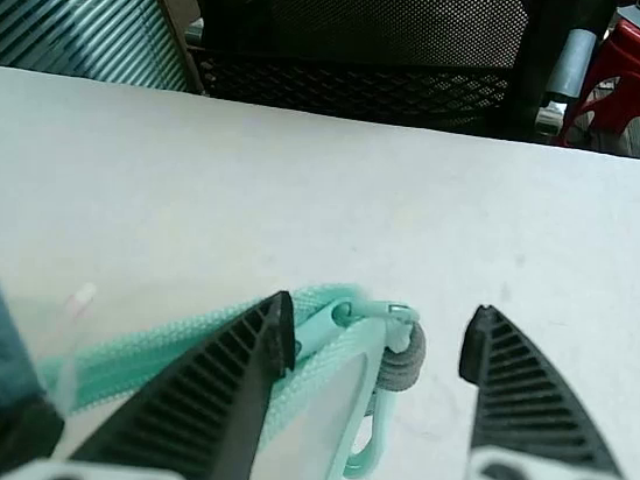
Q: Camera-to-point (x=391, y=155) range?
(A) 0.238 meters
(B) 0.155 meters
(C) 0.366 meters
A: C
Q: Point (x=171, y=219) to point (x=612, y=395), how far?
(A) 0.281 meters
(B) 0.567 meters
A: A
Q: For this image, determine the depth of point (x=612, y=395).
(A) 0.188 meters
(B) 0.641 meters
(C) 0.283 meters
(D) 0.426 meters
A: C
